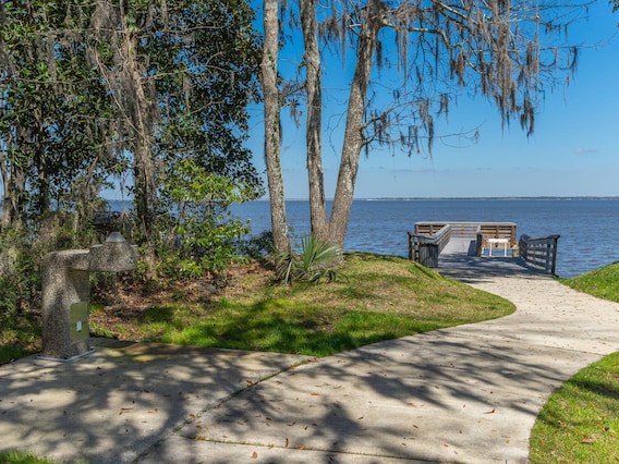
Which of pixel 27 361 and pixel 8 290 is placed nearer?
pixel 27 361

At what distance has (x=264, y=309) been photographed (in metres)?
8.88

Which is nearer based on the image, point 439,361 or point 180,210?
point 439,361

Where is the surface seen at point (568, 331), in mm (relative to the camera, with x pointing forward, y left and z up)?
(8239, -3743, -1443)

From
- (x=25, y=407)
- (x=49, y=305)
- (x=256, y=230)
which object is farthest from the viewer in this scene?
(x=256, y=230)

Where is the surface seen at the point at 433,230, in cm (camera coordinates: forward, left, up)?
(2866, -625, 8)

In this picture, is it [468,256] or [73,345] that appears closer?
[73,345]

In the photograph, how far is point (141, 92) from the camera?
925 cm

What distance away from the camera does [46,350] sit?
622 centimetres

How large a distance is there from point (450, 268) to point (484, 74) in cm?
682

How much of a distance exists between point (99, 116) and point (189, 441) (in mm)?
7577

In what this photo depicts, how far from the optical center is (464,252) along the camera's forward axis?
2385 centimetres

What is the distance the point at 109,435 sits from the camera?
13.7 feet

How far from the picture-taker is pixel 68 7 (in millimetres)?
9539

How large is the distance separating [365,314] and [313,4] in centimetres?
688

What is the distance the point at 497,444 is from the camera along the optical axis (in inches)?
162

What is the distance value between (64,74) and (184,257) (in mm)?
3786

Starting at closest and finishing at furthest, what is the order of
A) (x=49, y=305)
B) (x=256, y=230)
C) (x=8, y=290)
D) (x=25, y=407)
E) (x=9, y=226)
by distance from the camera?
(x=25, y=407) < (x=49, y=305) < (x=8, y=290) < (x=9, y=226) < (x=256, y=230)

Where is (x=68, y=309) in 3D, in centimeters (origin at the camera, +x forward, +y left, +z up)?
(609, 262, -85)

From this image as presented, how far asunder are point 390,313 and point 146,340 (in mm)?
3937

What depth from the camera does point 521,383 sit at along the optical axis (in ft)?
18.3

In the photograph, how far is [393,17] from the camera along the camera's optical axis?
11.8 metres

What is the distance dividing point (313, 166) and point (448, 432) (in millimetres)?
9297
